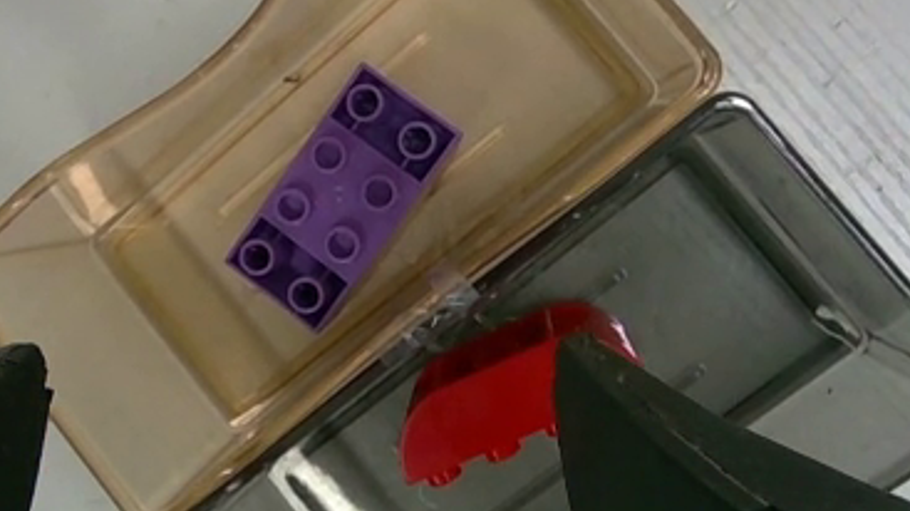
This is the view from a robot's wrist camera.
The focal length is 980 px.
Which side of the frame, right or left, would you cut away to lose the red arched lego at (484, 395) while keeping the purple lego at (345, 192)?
Right

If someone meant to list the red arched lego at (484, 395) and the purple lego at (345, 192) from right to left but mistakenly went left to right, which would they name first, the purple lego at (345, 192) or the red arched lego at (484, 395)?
The purple lego

